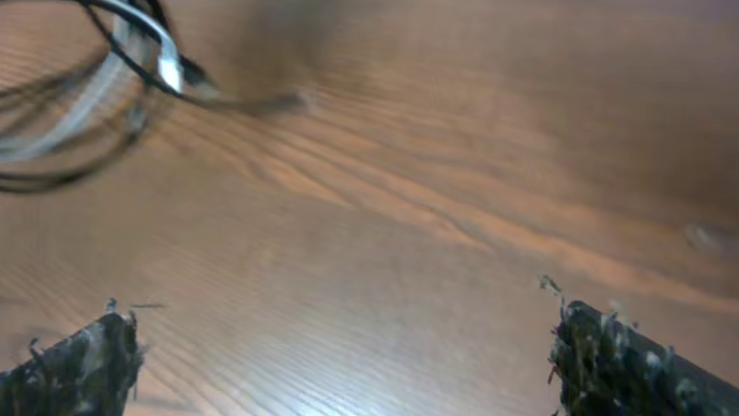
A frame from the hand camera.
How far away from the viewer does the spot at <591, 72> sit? 33.7 centimeters.
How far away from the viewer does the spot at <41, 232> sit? 44.8 centimeters.
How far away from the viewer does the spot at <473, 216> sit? 33.4 centimeters.
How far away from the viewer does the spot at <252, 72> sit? 42.2 centimeters.
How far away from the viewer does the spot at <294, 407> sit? 33.5 centimeters.
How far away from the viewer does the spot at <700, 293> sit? 28.8 centimeters.
